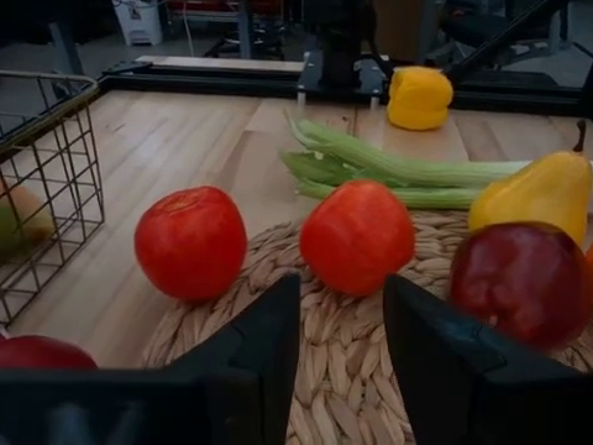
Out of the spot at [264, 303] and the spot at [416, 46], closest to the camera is the spot at [264, 303].
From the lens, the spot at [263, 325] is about 0.07m away.
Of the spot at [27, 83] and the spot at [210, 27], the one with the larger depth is the spot at [210, 27].
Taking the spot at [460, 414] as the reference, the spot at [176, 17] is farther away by 4.10m.
